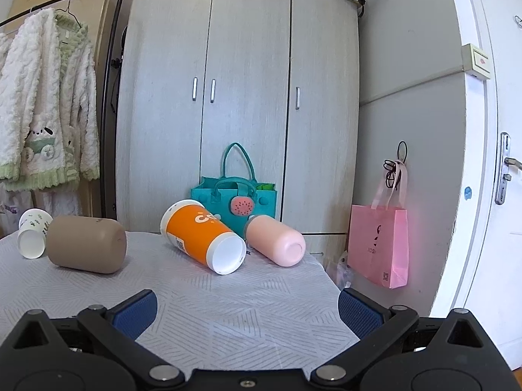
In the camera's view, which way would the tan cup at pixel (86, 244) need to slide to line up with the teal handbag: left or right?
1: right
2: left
1
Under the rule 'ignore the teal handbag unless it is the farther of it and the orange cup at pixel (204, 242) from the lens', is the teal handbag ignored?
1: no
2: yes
1
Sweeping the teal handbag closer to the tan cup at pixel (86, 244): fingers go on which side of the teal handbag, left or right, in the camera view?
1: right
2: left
1
